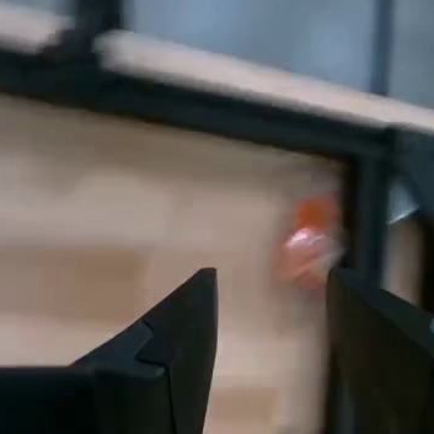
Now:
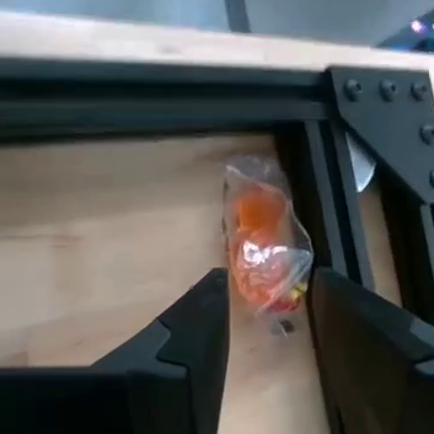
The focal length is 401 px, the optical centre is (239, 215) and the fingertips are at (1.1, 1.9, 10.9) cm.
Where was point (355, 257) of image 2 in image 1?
[377, 266]
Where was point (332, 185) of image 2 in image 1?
[373, 209]
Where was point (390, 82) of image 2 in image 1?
out of view
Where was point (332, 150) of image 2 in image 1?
[382, 184]
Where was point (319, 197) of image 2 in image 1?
[359, 215]
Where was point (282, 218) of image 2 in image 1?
[331, 222]
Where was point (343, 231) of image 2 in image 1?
[372, 246]
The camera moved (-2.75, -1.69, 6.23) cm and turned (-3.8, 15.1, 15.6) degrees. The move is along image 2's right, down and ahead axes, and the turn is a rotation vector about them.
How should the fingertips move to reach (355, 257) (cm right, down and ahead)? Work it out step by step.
Same point in image 1: (377, 266)
Lens distortion: small
Corrected for the turn = (377, 266) rotated by (3.8, -15.1, -15.6) degrees = (272, 214)
Shift in x = 272 - 355 = -83 px
Pixels from centre = 272 - 239 = 33 px
Depth = (focal length · move right - pixels from centre · move ahead) / shift = (401 · (-2.75) - 33 · 6.23) / (-83) = (-1102.75 - 205.59) / (-83) = -1308.34 / (-83) = 15.8 cm
Right of the camera = (x - centre x) · depth / focal length = (355 - 239) · 15.8 / 401 = 4.6 cm
Down from the camera = (y - centre y) · depth / focal length = (257 - 215) · 15.8 / 401 = 1.7 cm
Offset = (right, down, depth) - fingertips = (4.6, 1.7, 15.8) - (1.1, 1.9, 10.9) = (3.5, -0.2, 4.9) cm
If I closed now, would that point be between the fingertips? no
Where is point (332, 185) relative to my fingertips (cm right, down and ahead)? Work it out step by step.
Same point in image 1: (373, 209)
Lens distortion: small
Corrected for the turn = (373, 209) rotated by (3.8, -15.1, -15.6) degrees = (255, 163)
Shift in x = 255 - 332 = -77 px
Pixels from centre = 255 - 239 = 16 px
Depth = (focal length · move right - pixels from centre · move ahead) / shift = (401 · (-2.75) - 16 · 6.23) / (-77) = (-1102.75 - 99.68) / (-77) = -1202.43 / (-77) = 15.6 cm
Right of the camera = (x - centre x) · depth / focal length = (332 - 239) · 15.6 / 401 = 3.6 cm
Down from the camera = (y - centre y) · depth / focal length = (185 - 215) · 15.6 / 401 = -1.2 cm
Offset = (right, down, depth) - fingertips = (3.6, -1.2, 15.6) - (1.1, 1.9, 10.9) = (2.5, -3.1, 4.7) cm
If I closed now, would that point be between the fingertips? no
